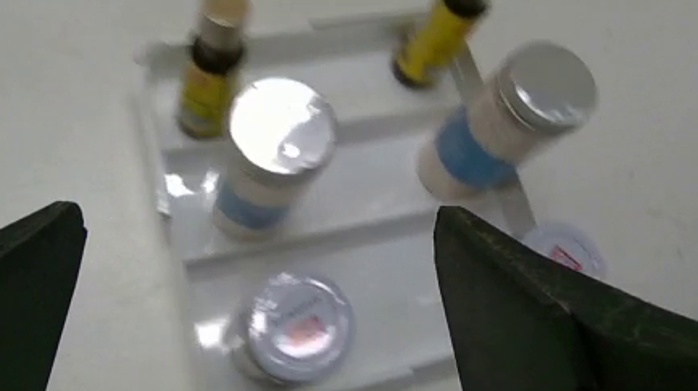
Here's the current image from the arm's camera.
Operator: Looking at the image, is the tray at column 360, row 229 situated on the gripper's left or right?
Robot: Right.
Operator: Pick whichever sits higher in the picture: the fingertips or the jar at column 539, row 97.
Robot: The jar at column 539, row 97.
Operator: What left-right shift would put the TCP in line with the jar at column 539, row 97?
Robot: Right by 158 mm.
